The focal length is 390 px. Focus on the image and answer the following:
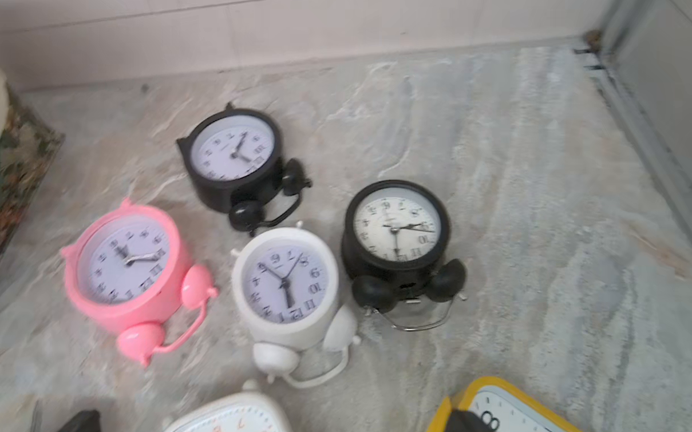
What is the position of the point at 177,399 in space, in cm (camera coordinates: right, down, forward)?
(-13.6, 13.8, 29.4)

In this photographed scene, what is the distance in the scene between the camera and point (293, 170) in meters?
0.390

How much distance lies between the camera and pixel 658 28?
451mm

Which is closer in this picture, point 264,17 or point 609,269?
point 609,269

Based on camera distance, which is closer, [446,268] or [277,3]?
[446,268]

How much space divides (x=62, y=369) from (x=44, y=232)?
15.4cm

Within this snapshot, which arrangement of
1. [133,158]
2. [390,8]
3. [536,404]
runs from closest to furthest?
[536,404], [133,158], [390,8]

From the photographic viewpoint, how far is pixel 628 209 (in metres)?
0.392

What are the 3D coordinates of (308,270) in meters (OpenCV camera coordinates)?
(-0.033, 0.042, 0.317)

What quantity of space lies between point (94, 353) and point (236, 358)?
128 mm

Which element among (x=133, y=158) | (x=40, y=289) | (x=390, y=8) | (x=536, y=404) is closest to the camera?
(x=536, y=404)

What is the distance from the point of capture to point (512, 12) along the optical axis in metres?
0.504

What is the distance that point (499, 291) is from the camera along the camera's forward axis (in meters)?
0.347

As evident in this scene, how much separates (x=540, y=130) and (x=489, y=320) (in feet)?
0.696

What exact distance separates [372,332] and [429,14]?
37.2cm

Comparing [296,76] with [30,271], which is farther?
[296,76]

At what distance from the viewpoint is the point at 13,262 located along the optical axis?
13.81 inches

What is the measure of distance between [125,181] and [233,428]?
29.1 cm

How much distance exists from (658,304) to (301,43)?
0.439 m

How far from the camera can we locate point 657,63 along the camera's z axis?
0.451m

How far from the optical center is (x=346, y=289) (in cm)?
34.4

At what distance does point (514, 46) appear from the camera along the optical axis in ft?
1.710

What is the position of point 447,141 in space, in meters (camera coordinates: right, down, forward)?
(0.103, -0.075, 0.434)
